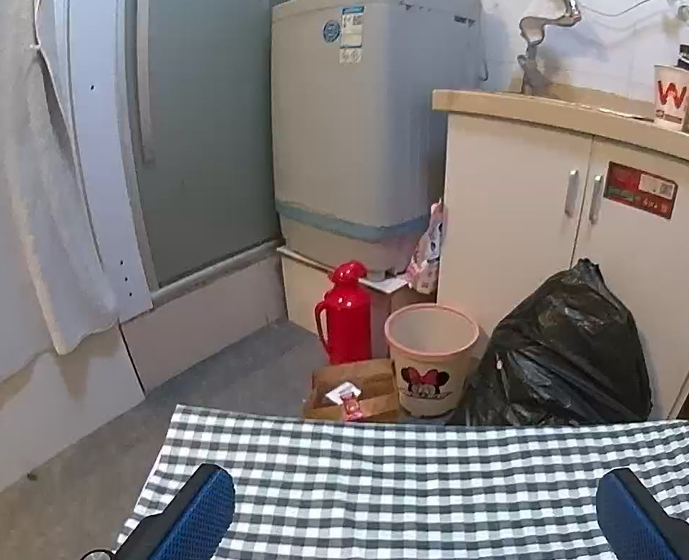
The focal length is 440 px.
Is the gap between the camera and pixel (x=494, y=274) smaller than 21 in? no
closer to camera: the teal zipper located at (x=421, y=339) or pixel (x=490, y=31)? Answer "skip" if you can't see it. skip
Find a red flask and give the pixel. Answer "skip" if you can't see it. (x=346, y=312)
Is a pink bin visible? yes
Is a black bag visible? yes
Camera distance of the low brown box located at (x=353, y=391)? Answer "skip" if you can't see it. 34.0 in
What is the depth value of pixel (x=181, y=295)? 50.2 in
